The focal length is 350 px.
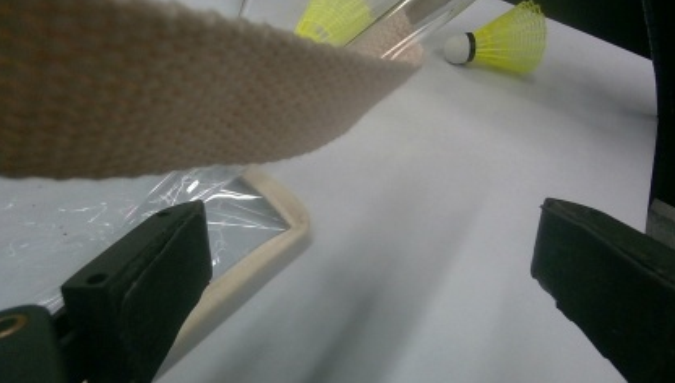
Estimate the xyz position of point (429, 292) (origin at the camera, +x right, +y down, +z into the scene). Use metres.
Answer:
(0.043, 0.047, 0.164)

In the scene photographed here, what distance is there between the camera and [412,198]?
20.3 centimetres

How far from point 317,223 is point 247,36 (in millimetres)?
144

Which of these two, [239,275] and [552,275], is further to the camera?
[239,275]

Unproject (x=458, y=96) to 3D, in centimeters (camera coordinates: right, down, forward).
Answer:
(10.1, -7.9, 29.3)

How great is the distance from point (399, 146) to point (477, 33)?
17.5 centimetres

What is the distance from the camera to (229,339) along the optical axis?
132mm

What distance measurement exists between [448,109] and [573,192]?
0.344 ft

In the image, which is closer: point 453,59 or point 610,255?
point 610,255

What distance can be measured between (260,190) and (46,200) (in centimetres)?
9.2

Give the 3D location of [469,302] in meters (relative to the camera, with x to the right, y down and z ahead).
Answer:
(0.062, 0.052, 0.165)

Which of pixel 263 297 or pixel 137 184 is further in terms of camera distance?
pixel 137 184

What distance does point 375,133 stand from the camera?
23.6 cm

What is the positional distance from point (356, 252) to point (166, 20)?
5.88 inches

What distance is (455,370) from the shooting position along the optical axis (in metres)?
0.14

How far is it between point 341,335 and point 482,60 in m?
0.30

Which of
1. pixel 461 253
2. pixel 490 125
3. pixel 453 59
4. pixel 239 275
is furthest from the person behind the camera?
pixel 453 59

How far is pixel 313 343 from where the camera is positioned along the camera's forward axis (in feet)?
0.45

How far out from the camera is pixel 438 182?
21.7cm

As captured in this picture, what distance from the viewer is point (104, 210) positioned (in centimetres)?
15.5

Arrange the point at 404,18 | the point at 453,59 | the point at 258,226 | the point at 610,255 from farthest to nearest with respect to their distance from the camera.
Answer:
the point at 453,59
the point at 258,226
the point at 404,18
the point at 610,255

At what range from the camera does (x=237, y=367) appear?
0.414 feet

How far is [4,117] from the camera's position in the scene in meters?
0.03
